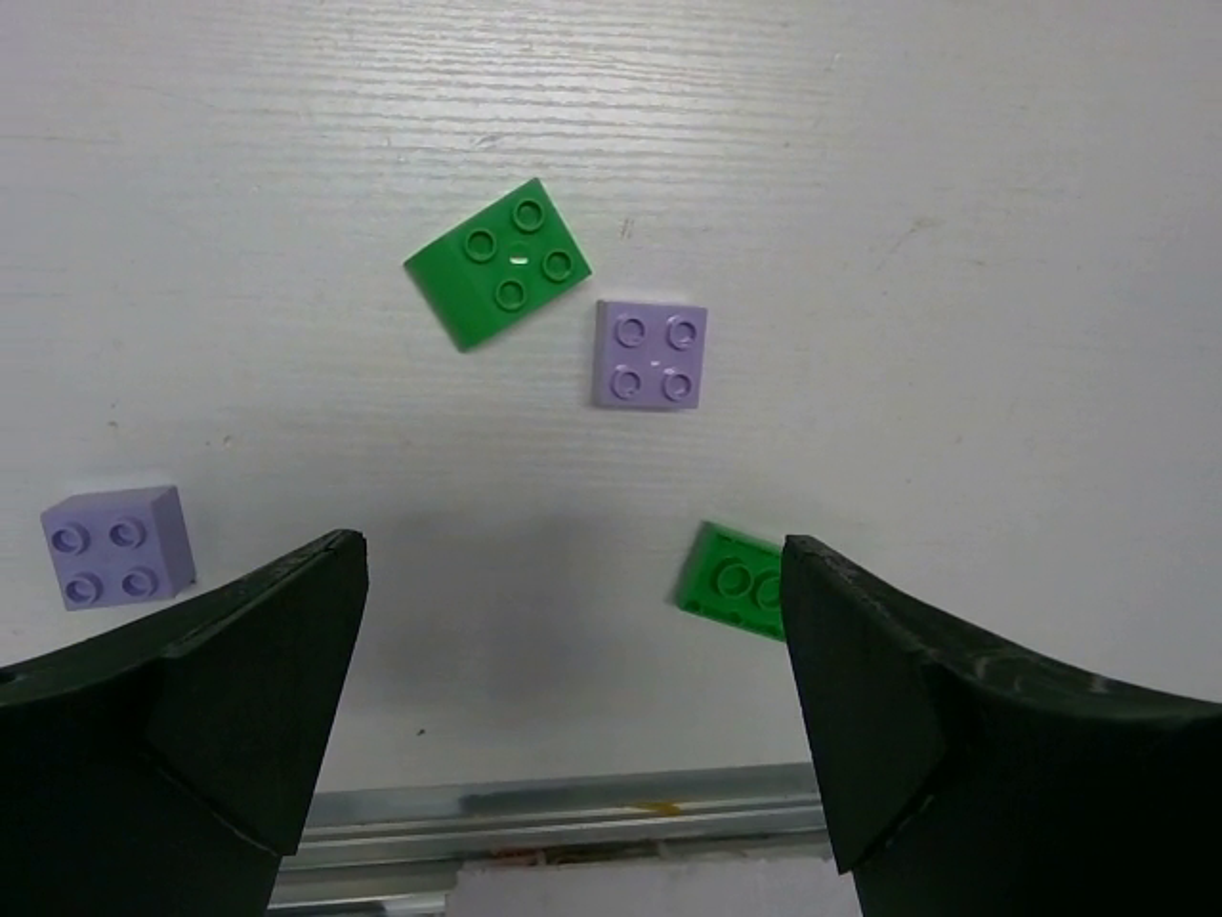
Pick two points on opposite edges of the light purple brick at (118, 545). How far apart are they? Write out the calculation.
True span ≈ 3.4 cm
Edge pixels: (111, 492), (126, 602)
Span in pixels = √((126 - 111)² + (602 - 492)²) = 111 px
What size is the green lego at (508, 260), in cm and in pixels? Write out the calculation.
True span ≈ 4.6 cm
Edge pixels: (434, 307), (563, 226)
Span in pixels = √((563 - 434)² + (307 - 226)²) = 152 px
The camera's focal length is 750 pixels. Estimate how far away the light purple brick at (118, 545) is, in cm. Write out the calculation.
Depth = focal length × true span / span in pixels = 750 × 3.4 / 111 = 23.0 cm
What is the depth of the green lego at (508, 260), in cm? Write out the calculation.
Depth = focal length × true span / span in pixels = 750 × 4.6 / 152 = 22.7 cm
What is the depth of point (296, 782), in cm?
11.7
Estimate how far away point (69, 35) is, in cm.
20.3
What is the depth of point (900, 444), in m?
0.27
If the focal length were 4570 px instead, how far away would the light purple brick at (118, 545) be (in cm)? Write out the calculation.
Depth = focal length × true span / span in pixels = 4570 × 3.4 / 111 = 140.0 cm
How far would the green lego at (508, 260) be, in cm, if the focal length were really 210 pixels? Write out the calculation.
Depth = focal length × true span / span in pixels = 210 × 4.6 / 152 = 6.4 cm
